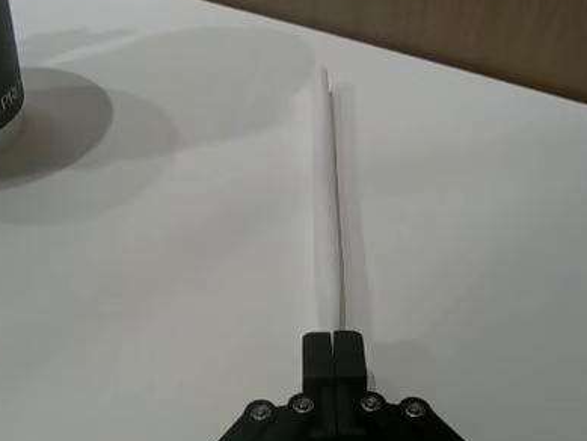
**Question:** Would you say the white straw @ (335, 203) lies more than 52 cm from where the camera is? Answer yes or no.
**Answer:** No

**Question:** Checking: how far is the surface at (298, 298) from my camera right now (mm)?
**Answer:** Roughly 199 mm from the viewpoint.

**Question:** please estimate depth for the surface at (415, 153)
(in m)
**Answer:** It's 0.244 m away.

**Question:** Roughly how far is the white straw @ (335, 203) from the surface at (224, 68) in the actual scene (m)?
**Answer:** My estimate is 0.093 m.

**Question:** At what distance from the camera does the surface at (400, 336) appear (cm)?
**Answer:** 19.3 cm or so.

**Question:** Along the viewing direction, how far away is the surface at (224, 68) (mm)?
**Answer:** About 273 mm.

